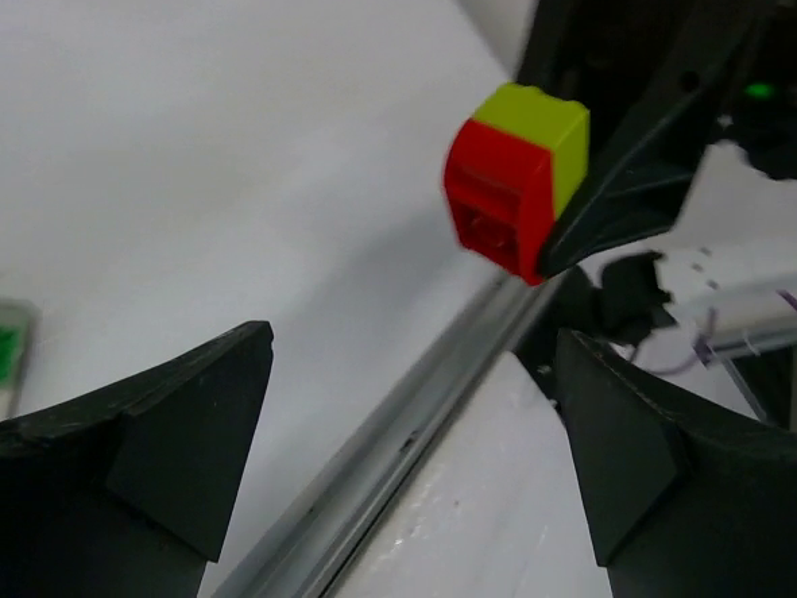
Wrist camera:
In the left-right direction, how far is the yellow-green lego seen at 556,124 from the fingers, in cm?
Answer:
right 4
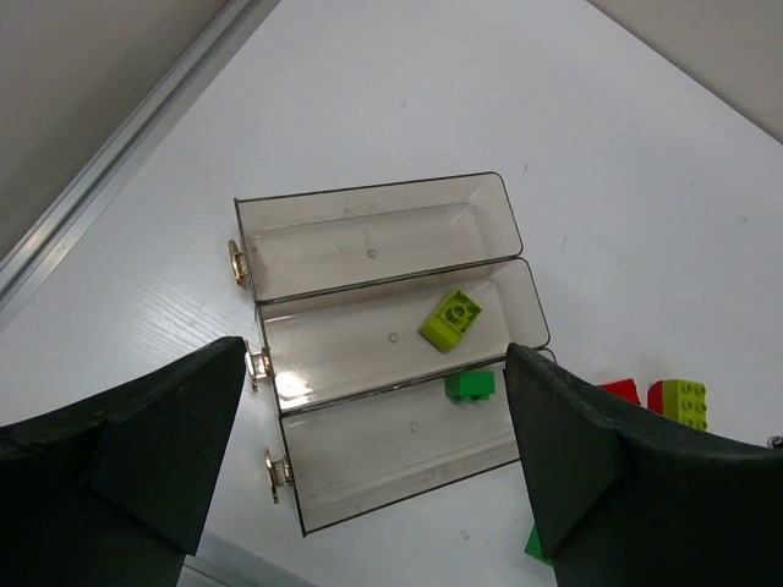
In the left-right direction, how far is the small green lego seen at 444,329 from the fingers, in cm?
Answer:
right 5
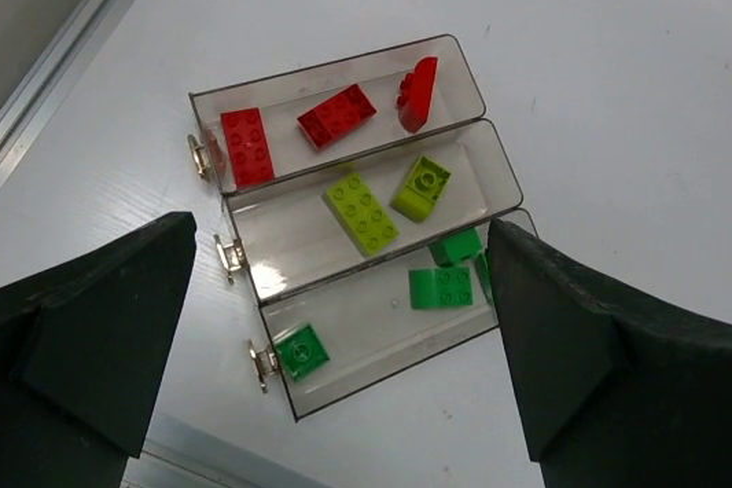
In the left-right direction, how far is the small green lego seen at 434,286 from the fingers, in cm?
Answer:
right 7
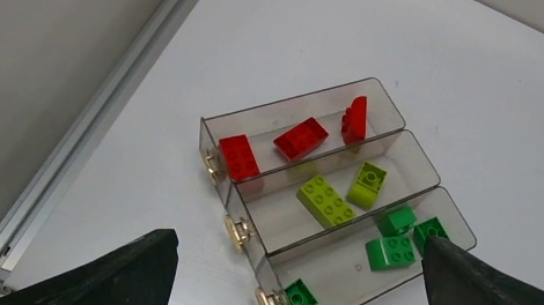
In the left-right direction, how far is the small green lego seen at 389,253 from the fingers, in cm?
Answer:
right 9
